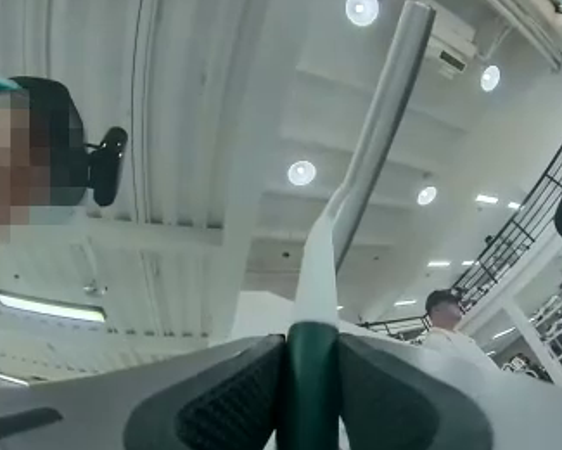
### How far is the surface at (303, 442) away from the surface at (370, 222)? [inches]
roughly 266.6in

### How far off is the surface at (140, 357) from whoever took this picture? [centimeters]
Maybe 350.7cm.

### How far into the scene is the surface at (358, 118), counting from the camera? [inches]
Maybe 187.4in.

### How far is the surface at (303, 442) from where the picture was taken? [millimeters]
Estimated at 85mm.

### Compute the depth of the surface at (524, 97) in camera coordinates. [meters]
Estimated at 3.912m.

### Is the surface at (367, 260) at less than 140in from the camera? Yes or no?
No

